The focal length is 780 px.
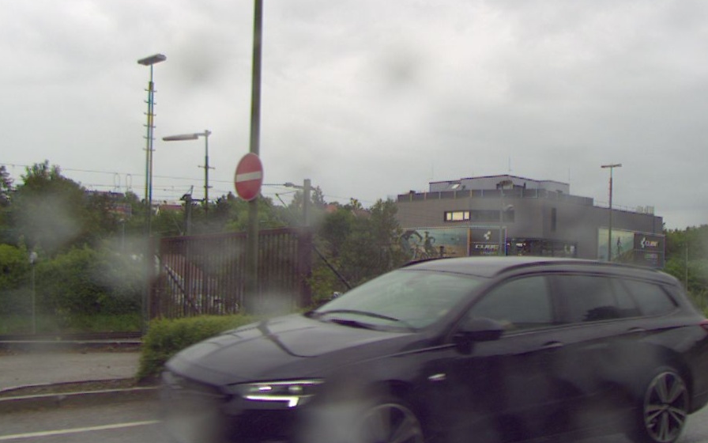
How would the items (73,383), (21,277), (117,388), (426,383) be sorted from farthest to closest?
(21,277) > (73,383) > (117,388) > (426,383)

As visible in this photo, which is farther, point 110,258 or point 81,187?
point 81,187

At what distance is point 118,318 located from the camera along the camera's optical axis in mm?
51139

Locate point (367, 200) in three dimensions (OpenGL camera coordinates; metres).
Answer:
(1.19, 1.82, -72.66)

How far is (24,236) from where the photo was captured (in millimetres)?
54696

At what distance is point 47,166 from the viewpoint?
191 feet

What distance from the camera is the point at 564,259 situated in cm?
1590

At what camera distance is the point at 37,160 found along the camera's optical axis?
56978 millimetres

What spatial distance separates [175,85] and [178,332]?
123 inches

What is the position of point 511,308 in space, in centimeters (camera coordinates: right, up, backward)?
(146, -78, -720)

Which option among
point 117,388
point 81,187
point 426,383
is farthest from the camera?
point 81,187

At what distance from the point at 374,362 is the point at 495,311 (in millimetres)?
2446

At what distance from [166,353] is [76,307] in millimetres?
45023

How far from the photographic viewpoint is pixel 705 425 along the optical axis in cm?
671

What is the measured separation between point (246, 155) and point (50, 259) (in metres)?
43.2

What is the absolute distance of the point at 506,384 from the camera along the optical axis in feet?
17.5

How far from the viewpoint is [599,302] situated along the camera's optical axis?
6.38 meters

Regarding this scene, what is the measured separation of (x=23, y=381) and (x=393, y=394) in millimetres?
5203

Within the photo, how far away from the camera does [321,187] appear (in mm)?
9997

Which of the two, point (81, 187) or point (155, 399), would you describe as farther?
point (81, 187)

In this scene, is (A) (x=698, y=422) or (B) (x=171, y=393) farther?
(B) (x=171, y=393)

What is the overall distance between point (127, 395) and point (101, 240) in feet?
182

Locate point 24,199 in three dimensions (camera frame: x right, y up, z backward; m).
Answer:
(-23.70, 1.49, -56.07)
